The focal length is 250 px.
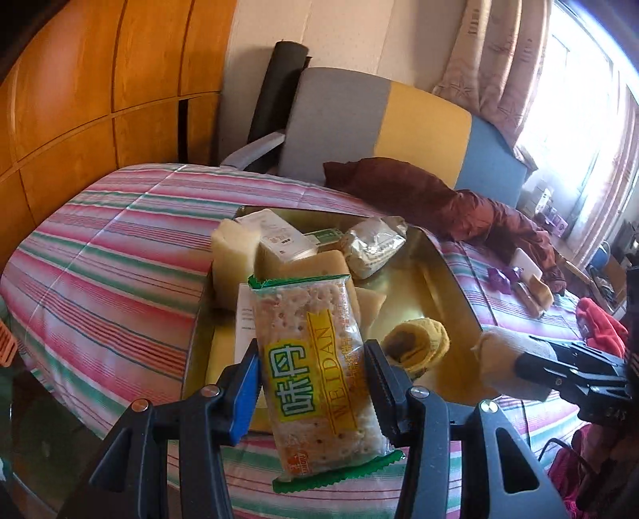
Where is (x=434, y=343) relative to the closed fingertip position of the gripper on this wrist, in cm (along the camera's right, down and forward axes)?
(10.1, 1.9, 5.1)

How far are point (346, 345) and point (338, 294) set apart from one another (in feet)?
0.081

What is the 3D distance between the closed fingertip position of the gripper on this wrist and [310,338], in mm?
26

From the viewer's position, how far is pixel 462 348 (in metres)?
0.236

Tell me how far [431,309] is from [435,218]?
21.2 centimetres

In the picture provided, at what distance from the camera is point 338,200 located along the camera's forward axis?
47.4 cm

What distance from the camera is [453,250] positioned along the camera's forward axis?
436mm

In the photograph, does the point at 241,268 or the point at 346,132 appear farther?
the point at 346,132

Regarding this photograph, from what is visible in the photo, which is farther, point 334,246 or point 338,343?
point 334,246

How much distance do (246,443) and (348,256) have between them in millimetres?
206

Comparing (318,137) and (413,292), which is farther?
(318,137)

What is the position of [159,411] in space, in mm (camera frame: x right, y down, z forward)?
(-54, 47, 65)

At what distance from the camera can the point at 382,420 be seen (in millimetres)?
76

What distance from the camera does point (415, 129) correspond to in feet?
2.605

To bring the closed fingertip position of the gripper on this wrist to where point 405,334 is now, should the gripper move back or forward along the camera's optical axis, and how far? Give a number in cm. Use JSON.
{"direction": "forward", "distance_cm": 6.5}

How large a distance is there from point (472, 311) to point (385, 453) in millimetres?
207

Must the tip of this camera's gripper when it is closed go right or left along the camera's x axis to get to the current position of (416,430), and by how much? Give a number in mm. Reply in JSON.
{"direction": "right", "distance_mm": 32}

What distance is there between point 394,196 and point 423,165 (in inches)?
23.18

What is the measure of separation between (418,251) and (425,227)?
0.442 feet

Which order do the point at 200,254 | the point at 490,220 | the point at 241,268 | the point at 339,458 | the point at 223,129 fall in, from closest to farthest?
the point at 339,458 → the point at 241,268 → the point at 200,254 → the point at 490,220 → the point at 223,129

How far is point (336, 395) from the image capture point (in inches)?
3.86

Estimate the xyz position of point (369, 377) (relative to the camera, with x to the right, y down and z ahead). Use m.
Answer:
(0.024, 0.043, 0.099)

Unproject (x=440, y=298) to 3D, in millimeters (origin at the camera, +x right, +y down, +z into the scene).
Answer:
(168, 25, 295)

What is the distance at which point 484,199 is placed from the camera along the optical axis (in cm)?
41.7

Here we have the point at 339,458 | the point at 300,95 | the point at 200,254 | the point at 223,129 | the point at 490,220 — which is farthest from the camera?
the point at 223,129

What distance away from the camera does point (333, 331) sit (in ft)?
0.358

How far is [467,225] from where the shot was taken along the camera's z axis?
420 millimetres
